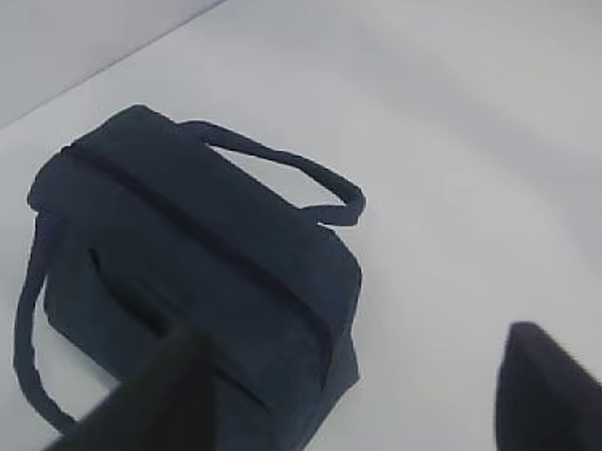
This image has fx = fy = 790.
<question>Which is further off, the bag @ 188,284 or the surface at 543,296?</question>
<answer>surface at 543,296</answer>
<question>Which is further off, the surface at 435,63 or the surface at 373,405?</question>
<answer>surface at 435,63</answer>
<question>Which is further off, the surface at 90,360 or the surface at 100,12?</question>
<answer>surface at 100,12</answer>
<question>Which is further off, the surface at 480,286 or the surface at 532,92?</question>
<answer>surface at 532,92</answer>
